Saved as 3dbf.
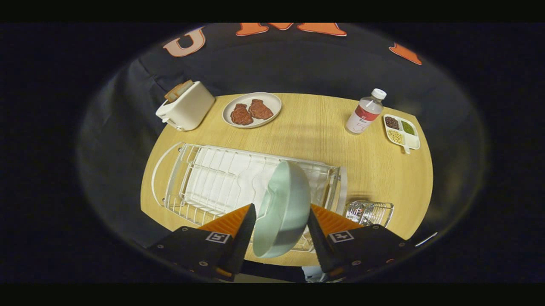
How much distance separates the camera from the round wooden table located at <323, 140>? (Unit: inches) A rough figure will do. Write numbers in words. Fifteen inches.
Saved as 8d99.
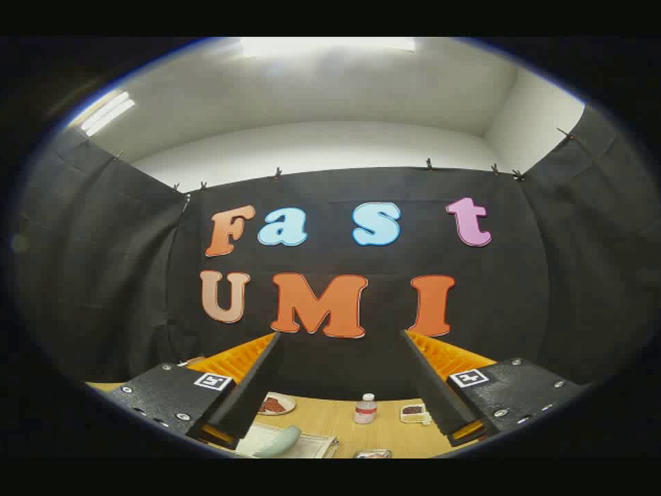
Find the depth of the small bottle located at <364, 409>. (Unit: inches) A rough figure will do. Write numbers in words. Nineteen inches.
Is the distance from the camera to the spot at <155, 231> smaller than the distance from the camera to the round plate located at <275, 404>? No.
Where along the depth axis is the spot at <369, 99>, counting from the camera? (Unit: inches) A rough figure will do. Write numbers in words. Fifty-two inches.
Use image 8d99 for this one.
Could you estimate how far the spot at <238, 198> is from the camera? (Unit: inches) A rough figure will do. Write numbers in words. Forty-two inches.
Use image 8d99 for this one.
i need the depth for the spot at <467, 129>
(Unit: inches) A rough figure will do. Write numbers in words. Fifty-six inches.
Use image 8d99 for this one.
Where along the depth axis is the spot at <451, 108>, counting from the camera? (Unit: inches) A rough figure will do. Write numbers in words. Fifty inches.
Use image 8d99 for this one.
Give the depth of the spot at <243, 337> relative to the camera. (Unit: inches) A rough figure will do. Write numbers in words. Thirty-three inches.
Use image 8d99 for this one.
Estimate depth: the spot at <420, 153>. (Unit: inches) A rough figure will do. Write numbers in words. Fifty-four inches.
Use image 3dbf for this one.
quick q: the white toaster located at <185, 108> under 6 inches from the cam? No.
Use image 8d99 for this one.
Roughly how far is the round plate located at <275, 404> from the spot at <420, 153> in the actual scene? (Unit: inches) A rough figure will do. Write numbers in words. Seventy-two inches.
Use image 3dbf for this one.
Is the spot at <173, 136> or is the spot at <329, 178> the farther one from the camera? The spot at <173, 136>.
